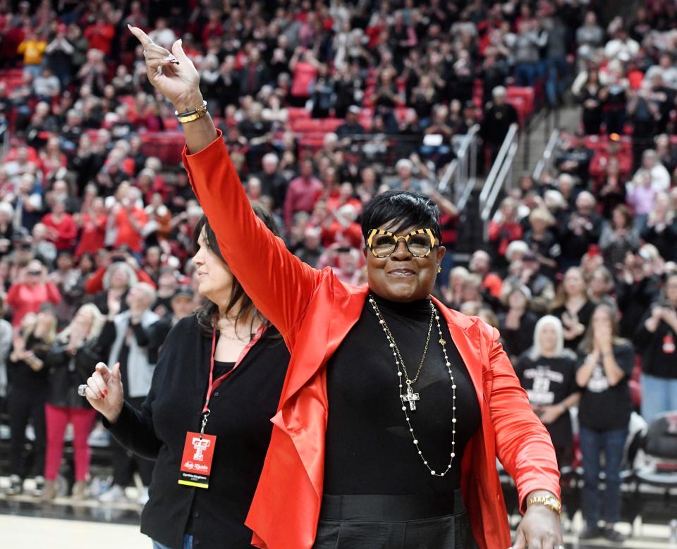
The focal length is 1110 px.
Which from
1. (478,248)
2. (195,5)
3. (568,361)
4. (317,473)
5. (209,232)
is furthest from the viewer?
(195,5)

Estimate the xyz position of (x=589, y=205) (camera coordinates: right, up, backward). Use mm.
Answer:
(2437, 672, -10766)

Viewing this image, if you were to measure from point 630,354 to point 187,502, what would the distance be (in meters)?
5.24

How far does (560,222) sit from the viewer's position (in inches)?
424

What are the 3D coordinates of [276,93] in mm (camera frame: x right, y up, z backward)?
(-878, 2550, -15586)

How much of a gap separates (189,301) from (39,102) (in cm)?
873

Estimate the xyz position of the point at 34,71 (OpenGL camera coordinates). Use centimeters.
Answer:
(-487, 325, -1772)

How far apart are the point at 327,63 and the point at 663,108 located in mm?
5513

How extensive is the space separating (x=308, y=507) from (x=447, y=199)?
9317 millimetres

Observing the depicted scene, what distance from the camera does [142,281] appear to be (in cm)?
1020

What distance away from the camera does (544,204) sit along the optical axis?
11.3 metres

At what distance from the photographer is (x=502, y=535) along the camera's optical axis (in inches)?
107

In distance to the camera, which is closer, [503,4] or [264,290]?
[264,290]

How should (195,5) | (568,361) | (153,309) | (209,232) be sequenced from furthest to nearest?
(195,5), (153,309), (568,361), (209,232)

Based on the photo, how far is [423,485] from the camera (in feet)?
8.59

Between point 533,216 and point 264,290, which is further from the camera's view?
point 533,216

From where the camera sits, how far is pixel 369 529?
8.36 feet

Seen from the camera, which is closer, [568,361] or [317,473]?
[317,473]

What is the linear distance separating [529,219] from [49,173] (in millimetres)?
6101

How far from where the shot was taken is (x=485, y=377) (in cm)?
282

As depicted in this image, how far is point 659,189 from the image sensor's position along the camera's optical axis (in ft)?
37.5

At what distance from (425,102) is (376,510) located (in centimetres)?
1225

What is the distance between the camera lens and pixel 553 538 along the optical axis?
7.91 feet
